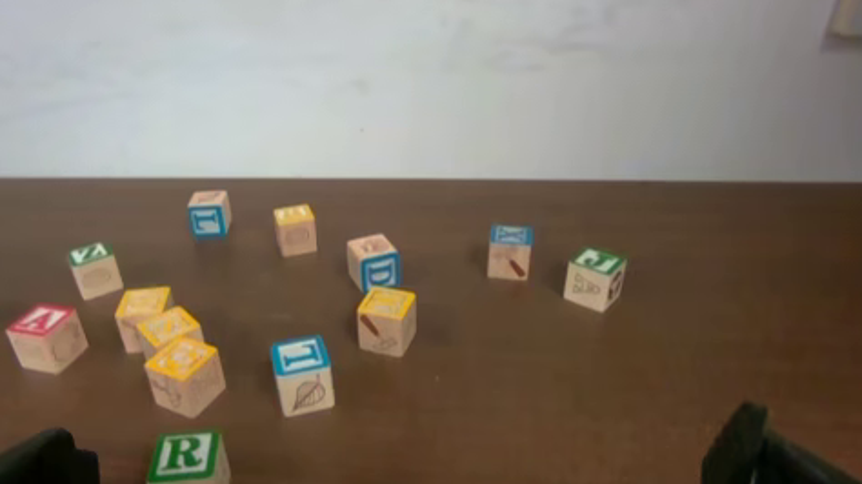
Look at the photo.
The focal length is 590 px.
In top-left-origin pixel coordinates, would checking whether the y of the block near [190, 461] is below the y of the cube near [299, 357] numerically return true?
no
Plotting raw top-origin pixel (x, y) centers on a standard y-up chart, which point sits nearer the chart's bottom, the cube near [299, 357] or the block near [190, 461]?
the cube
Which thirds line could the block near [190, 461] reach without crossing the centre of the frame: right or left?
left
